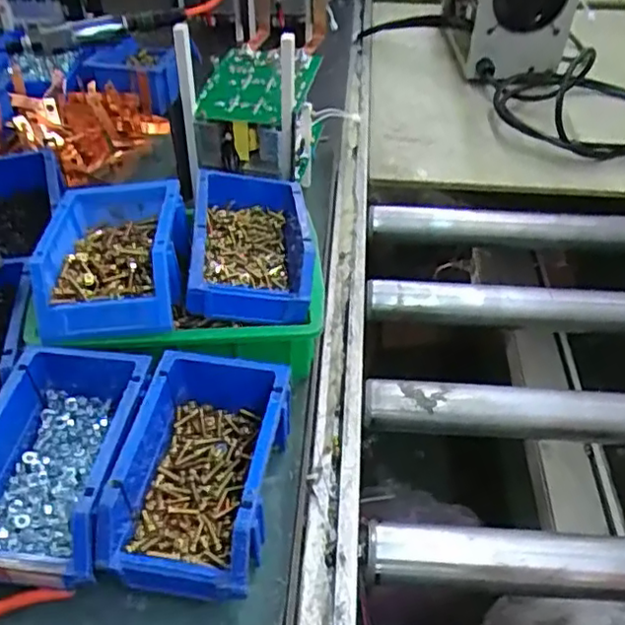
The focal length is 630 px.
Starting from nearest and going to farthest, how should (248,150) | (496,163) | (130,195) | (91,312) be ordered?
(91,312)
(130,195)
(248,150)
(496,163)

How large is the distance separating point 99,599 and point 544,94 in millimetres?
945

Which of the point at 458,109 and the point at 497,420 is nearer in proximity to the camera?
the point at 497,420

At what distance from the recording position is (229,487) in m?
0.468

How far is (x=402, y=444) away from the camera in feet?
4.541

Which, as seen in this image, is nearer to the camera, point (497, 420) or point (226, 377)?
point (226, 377)

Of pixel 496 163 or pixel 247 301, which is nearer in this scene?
pixel 247 301

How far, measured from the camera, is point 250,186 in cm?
59.2

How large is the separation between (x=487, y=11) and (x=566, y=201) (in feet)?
1.130

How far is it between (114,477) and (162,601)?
0.301 ft

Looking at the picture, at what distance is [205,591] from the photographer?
0.401m

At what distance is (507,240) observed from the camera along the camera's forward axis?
0.826m

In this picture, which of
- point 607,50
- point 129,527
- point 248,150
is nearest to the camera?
point 129,527

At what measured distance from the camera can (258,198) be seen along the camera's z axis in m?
0.597

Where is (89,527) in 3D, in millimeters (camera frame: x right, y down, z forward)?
(-141, 136, 398)

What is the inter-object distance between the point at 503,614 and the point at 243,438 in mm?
467

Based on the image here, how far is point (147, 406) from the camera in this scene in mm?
471

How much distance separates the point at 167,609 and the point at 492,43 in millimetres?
897

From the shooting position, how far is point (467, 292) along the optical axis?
70.7cm

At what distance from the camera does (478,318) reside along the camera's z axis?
71.9cm

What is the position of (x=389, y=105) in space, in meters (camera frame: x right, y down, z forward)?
(0.123, -0.328, 0.999)

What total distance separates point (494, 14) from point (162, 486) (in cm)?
83.6

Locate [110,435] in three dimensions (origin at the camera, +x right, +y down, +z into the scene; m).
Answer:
(-0.139, 0.085, 0.433)
